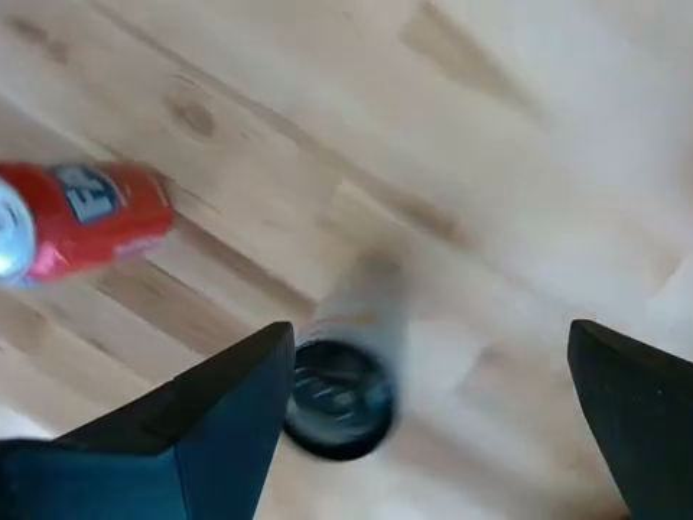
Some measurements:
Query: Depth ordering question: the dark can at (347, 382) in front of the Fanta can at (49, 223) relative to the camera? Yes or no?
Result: yes
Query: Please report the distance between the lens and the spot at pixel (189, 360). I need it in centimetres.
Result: The spot at pixel (189, 360) sits about 37.5 cm away.
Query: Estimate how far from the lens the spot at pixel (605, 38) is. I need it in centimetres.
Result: I'd estimate 28.3 cm.
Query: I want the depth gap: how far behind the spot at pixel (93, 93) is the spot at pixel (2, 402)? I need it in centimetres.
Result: Around 6.4 cm deeper.
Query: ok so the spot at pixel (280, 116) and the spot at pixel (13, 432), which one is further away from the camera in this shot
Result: The spot at pixel (13, 432) is the farther one.
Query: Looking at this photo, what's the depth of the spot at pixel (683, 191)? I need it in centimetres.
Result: Estimated at 29.1 cm.
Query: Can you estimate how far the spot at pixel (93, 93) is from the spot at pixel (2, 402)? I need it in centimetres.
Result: The distance is about 26.5 cm.
